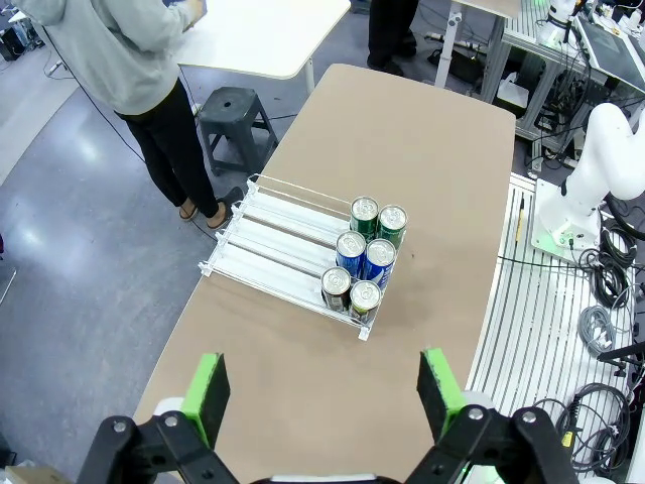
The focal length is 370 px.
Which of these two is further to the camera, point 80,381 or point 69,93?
point 69,93

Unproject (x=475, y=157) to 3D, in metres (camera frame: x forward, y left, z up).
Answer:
(0.871, -0.393, 0.225)

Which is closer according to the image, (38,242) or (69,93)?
(38,242)

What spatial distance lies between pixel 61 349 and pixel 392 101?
199.5 cm

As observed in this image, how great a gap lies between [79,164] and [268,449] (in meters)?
2.445

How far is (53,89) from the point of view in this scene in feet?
8.737

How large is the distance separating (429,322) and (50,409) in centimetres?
196.7

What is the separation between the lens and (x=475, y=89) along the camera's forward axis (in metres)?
2.191

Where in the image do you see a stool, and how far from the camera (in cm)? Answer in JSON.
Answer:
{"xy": [234, 112], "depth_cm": 162.5}

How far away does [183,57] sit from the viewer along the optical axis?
3.743 ft

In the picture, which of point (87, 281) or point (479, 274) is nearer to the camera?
point (479, 274)

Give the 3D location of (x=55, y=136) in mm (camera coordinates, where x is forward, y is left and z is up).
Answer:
(2316, 2219, 889)

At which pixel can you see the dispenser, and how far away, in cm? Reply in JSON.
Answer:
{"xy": [273, 247], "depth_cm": 77.6}

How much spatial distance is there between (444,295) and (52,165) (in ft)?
9.237

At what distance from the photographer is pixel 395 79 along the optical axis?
1.014 meters

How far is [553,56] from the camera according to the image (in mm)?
1333

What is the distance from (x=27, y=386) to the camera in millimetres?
1446

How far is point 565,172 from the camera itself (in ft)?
6.189

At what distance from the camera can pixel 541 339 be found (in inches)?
30.92
